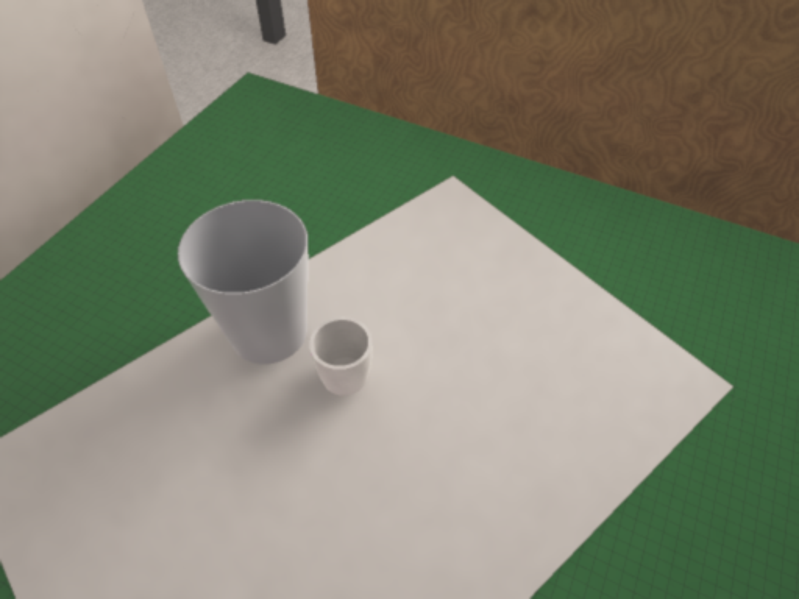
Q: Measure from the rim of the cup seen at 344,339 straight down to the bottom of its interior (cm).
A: 5
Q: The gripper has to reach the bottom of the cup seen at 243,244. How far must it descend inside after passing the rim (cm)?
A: 11
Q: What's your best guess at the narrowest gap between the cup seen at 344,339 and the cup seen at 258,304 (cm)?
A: 2
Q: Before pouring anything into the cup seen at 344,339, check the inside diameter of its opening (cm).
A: 4
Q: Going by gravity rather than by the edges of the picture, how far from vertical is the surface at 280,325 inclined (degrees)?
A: 7
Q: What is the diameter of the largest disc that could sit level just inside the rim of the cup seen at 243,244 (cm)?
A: 9
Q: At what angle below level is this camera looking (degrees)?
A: 52
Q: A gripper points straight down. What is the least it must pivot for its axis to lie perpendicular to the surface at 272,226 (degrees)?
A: 84
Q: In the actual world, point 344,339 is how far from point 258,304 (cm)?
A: 9
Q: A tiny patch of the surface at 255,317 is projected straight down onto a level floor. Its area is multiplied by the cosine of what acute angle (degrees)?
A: 83
